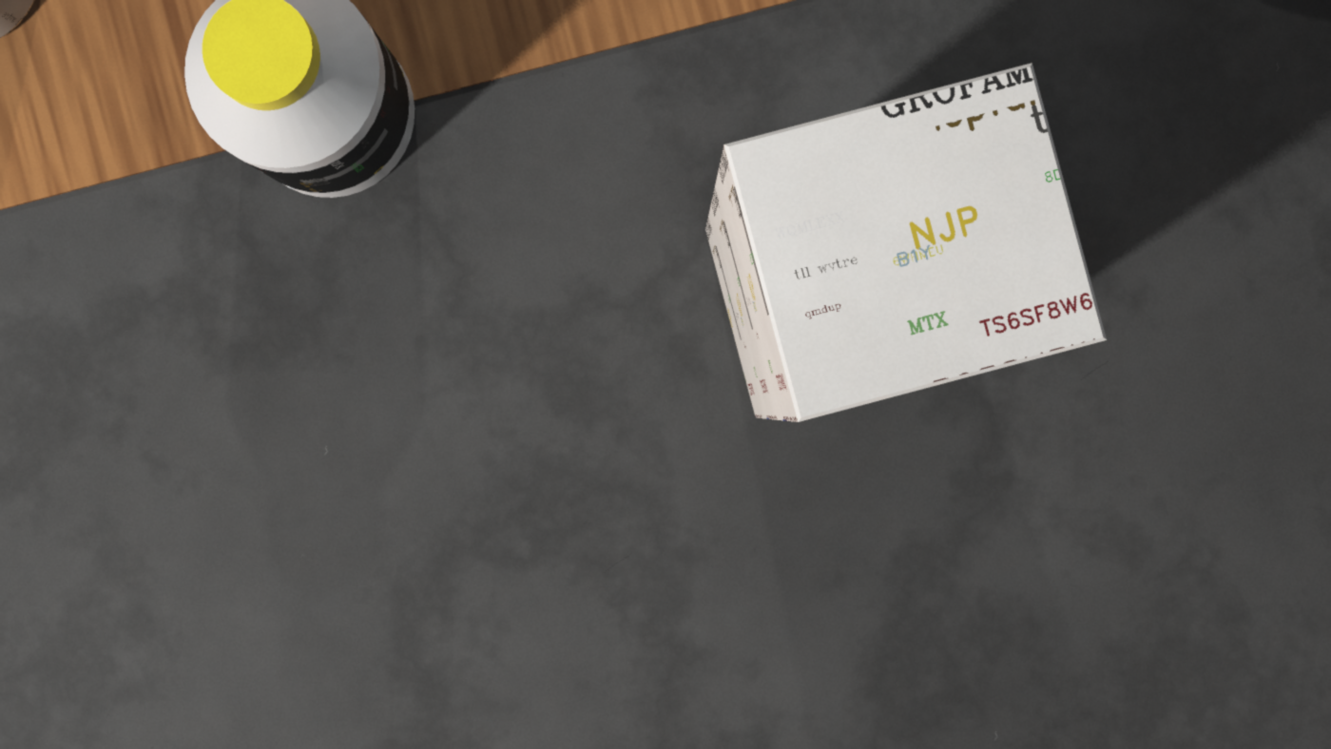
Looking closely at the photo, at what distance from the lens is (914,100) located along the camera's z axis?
447 mm

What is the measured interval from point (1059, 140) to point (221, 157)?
277 mm

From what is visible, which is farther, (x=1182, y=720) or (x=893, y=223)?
(x=1182, y=720)

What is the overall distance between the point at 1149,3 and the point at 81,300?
0.367 meters

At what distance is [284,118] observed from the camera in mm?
561

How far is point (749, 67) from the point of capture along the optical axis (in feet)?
2.171

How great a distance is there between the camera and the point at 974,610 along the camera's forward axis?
25.93 inches

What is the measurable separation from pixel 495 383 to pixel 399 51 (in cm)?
11.4

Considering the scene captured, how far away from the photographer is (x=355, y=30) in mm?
573

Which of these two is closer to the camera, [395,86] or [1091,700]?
[395,86]

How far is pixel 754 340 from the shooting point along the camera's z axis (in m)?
0.540

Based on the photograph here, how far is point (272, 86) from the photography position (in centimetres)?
54.3

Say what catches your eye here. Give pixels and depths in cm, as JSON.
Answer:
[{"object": "bottle", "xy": [300, 92], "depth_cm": 55.1}]

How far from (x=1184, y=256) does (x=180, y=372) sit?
334 mm

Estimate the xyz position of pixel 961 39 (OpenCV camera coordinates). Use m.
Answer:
(0.098, -0.111, 0.662)

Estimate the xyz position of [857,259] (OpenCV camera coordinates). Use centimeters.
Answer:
(4.3, -2.6, 44.7)

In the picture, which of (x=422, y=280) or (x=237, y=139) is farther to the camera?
(x=422, y=280)

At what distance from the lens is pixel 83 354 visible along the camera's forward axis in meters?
0.660
